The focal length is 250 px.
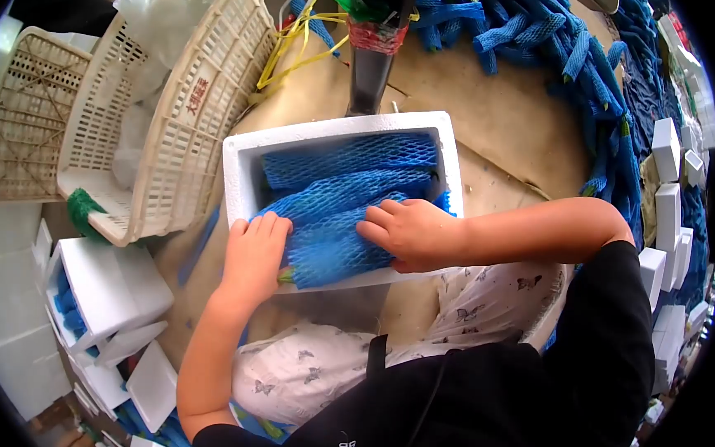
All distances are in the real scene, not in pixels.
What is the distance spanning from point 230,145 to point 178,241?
1.291 feet

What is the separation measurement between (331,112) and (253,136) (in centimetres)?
30.8

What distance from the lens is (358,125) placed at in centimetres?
32.6

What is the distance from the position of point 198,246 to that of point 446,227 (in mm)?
540

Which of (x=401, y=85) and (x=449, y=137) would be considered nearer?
(x=449, y=137)

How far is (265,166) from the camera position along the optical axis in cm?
36.3

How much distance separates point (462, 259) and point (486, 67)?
578mm

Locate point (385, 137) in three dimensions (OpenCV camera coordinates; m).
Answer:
(0.041, -0.121, 0.345)

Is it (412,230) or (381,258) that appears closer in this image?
(412,230)

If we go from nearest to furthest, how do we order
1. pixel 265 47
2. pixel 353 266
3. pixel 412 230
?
pixel 412 230 → pixel 353 266 → pixel 265 47

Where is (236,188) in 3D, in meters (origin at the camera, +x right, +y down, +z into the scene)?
(-0.169, -0.047, 0.324)

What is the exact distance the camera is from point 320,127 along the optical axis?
32.1cm

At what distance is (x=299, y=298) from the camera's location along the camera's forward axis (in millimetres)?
562

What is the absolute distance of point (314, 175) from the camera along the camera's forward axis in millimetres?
357

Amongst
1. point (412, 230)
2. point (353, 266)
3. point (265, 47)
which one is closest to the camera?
point (412, 230)

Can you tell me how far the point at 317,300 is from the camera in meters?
0.56

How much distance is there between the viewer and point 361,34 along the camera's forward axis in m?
0.21

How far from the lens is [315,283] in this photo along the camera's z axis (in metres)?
0.31

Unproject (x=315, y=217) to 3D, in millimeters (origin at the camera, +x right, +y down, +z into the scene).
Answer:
(-58, -8, 350)

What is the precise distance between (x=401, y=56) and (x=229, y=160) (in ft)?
1.65

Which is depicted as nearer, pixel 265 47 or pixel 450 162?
pixel 450 162

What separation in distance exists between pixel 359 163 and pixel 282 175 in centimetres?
11.4

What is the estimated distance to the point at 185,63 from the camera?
27.5cm
